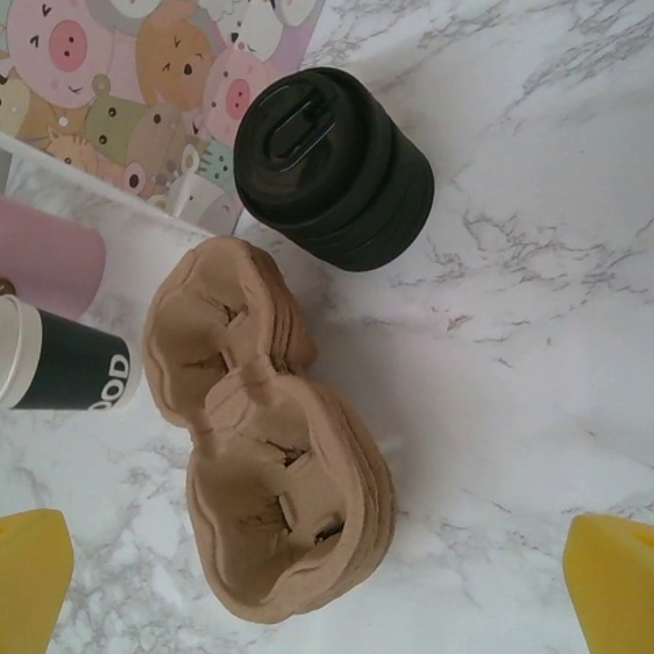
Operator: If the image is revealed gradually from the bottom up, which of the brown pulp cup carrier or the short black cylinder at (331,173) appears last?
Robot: The short black cylinder
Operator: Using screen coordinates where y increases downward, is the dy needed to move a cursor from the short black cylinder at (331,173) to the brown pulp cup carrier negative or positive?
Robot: Positive
